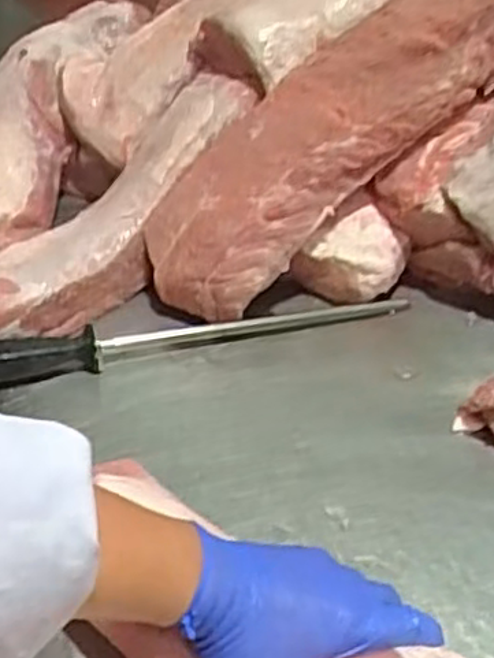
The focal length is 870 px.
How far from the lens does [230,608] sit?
44.4 cm

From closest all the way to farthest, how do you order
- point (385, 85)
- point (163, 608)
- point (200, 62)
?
1. point (163, 608)
2. point (385, 85)
3. point (200, 62)

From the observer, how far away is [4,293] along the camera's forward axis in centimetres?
78.6

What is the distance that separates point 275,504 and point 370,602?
19.0cm

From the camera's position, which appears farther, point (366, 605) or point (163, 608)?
point (366, 605)

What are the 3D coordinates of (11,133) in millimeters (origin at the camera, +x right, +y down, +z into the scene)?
(-262, -217, 972)

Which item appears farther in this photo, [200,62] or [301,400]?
[200,62]

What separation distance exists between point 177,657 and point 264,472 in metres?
0.220

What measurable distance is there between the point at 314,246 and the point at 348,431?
20.9 cm

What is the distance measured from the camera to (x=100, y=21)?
1.081 metres

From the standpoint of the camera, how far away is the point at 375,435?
724mm

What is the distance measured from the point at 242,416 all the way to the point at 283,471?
7.0 cm

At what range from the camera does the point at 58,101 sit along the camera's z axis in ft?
3.313

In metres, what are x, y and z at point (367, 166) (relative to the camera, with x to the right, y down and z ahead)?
(0.113, -0.153, 0.841)

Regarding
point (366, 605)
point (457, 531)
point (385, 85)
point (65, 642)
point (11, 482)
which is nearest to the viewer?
point (11, 482)

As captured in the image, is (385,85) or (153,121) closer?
(385,85)

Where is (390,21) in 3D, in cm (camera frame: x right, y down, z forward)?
(13.4, -28.8, 84.8)

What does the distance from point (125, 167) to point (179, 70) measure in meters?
0.122

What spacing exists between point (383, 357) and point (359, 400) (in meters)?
0.067

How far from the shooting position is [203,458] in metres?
0.708

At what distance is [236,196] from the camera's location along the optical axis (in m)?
0.823

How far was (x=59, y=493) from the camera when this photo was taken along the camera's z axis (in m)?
0.370

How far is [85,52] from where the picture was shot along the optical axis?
1.035 metres
